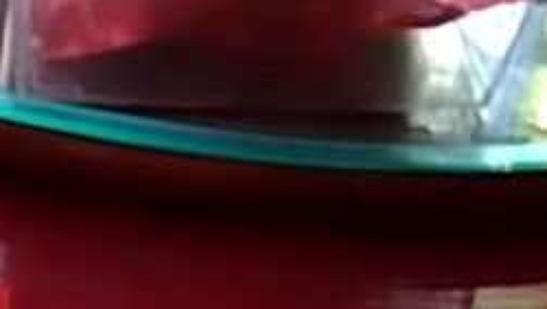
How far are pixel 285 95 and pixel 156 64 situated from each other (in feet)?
0.151

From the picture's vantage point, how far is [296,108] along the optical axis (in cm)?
46.8

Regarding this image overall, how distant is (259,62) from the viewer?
1.484 ft

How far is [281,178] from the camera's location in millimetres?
514

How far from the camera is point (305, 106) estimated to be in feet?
1.531

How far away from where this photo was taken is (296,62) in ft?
1.491

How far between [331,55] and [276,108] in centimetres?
2.8

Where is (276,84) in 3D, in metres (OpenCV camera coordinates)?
(0.001, -0.024, 0.459)

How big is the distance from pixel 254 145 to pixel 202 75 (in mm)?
36

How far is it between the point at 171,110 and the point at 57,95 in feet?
0.134

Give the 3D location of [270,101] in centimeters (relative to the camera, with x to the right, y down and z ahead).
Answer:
(-0.1, -1.8, 46.4)

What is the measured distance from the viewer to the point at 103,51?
1.455ft

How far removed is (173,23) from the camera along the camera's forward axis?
1.440 ft

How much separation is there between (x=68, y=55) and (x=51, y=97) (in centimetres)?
1.5

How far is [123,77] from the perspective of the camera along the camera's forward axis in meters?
0.449

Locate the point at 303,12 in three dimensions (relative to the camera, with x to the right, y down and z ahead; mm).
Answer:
(9, -45, 432)

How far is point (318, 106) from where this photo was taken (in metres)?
0.467
